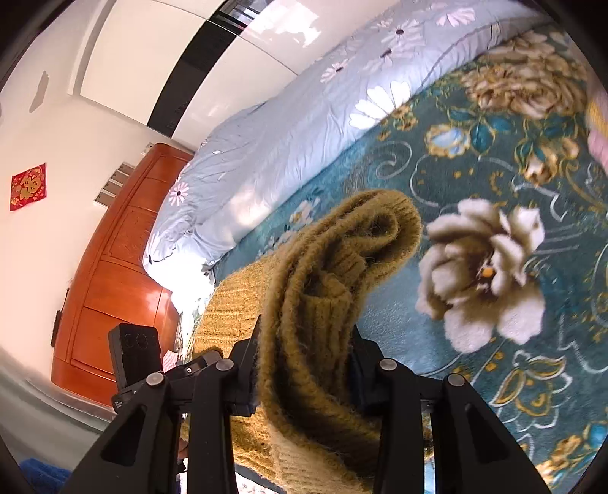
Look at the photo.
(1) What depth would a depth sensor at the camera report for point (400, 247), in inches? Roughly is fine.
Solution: 4in.
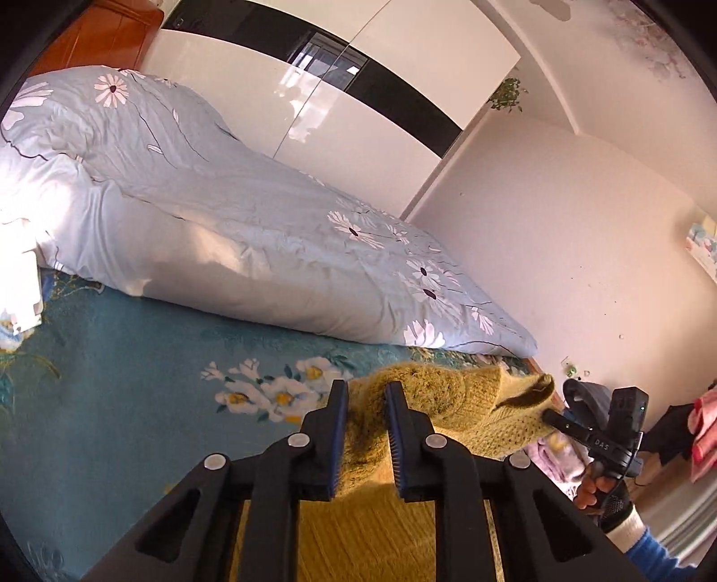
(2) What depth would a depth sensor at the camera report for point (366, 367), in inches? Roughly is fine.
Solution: 18in.
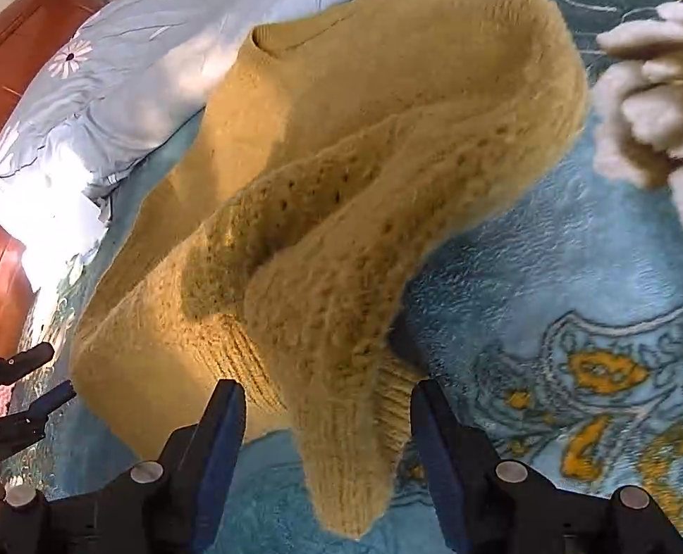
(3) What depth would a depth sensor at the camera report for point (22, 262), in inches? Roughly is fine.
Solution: 32in.
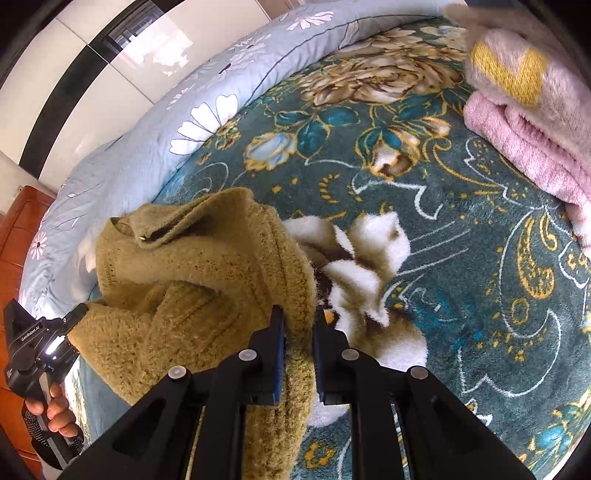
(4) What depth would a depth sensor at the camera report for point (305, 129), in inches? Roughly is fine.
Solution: 9in.
